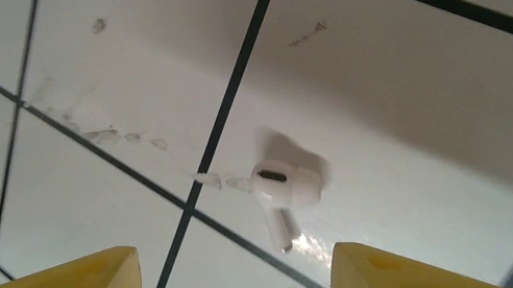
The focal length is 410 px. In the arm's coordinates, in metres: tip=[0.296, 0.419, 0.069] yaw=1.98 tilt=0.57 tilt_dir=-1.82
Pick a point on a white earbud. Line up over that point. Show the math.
White earbud: at (283, 187)
Going straight down, the gripper lands at: (292, 207)
Gap right in the image ≈ -0.003 m
Gap up in the image ≈ 0.007 m
Image right, in the arm's axes = (cos(yaw), sin(yaw)) = (cos(1.98), sin(1.98)) = (-0.398, 0.917)
Image up, in the arm's axes = (-sin(yaw), cos(yaw)) = (-0.917, -0.398)
Move = gap right · image right + gap up · image up = -0.003 · (-0.398, 0.917) + 0.007 · (-0.917, -0.398) = (-0.005, -0.006) m
Goal = tip + move = (0.296, 0.419) + (-0.005, -0.006) = (0.291, 0.413) m
Distance to move = √((-0.005)² + (-0.006)²) = 0.008 m
Lined up already (within 0.02 m)? 0.008 < 0.02, so yes
